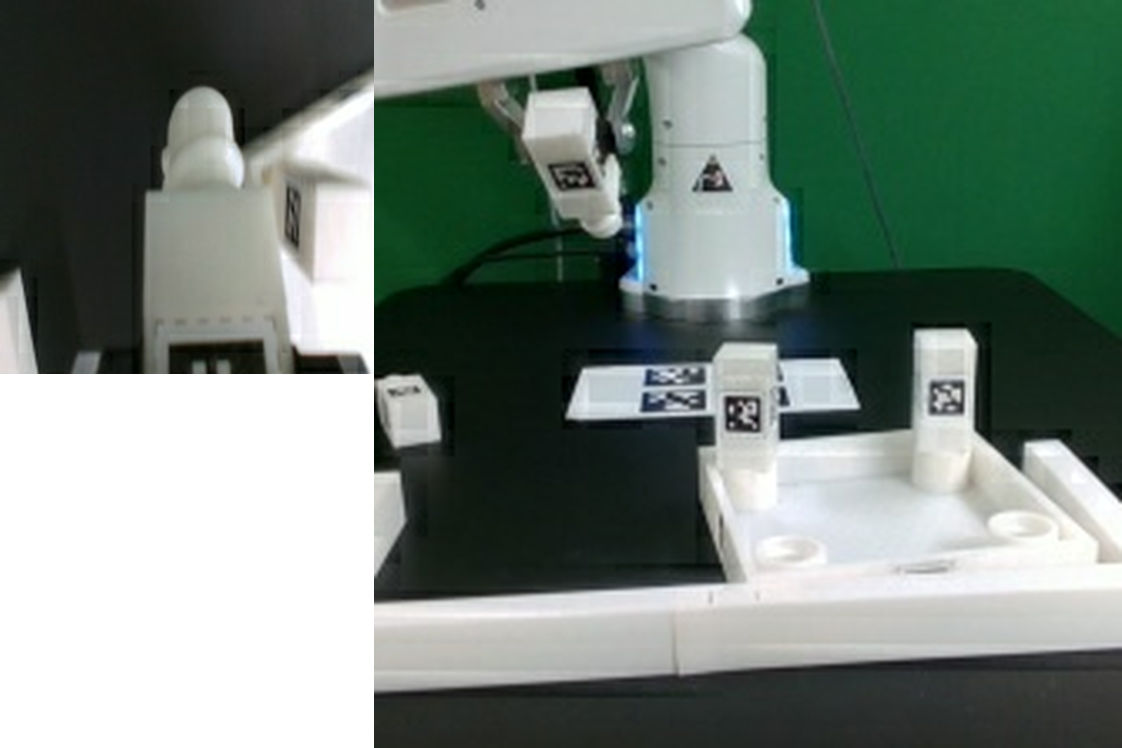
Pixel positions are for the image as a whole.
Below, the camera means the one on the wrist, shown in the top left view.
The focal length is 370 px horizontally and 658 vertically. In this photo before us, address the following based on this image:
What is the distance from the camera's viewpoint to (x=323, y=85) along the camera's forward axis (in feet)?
0.93

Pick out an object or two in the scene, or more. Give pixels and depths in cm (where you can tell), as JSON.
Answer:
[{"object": "white strip", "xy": [8, 356], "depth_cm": 25.4}, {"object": "white tagged leg", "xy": [212, 250]}]

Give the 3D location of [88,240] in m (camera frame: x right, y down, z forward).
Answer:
(-0.071, 0.022, 0.270)

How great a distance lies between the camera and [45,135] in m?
0.26

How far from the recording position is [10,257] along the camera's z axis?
0.868ft

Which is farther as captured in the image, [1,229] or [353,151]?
[353,151]

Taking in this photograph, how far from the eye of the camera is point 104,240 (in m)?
0.27

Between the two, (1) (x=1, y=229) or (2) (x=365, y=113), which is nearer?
(1) (x=1, y=229)

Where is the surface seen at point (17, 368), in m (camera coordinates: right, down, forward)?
(-0.116, 0.070, 0.259)

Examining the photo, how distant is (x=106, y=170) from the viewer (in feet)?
0.88

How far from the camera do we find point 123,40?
0.27m

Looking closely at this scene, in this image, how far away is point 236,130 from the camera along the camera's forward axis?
27.8cm

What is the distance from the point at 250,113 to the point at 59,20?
0.14 metres

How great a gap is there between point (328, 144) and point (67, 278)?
20.4 cm

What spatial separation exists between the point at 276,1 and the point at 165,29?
0.08m

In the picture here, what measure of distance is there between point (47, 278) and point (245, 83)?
0.539 feet

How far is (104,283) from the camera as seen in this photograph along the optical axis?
0.27m
